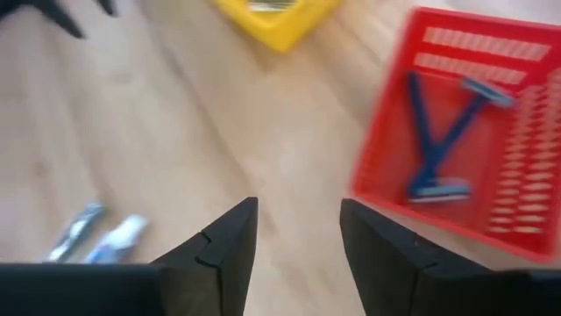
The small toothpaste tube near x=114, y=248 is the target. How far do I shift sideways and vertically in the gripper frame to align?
0.151 m to the left, 0.101 m down.
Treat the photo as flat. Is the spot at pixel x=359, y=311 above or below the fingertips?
Below.
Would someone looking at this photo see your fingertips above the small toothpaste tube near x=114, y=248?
Yes.
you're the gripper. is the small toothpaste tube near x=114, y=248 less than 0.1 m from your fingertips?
No.
